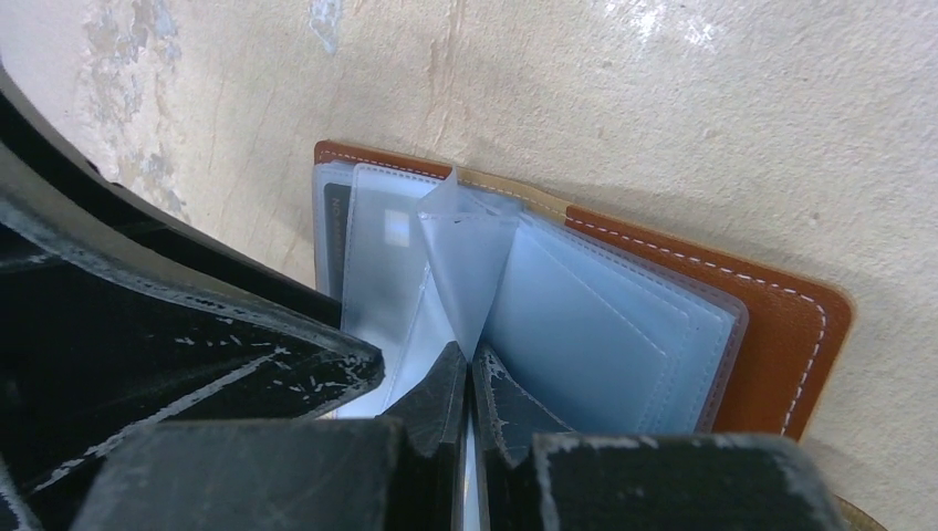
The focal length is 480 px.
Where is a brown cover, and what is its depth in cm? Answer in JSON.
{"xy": [799, 310], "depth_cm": 9.4}
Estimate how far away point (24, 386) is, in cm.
9.0
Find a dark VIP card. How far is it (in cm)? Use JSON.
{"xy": [336, 193], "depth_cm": 15.1}
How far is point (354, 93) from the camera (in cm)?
15.6
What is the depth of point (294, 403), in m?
0.128
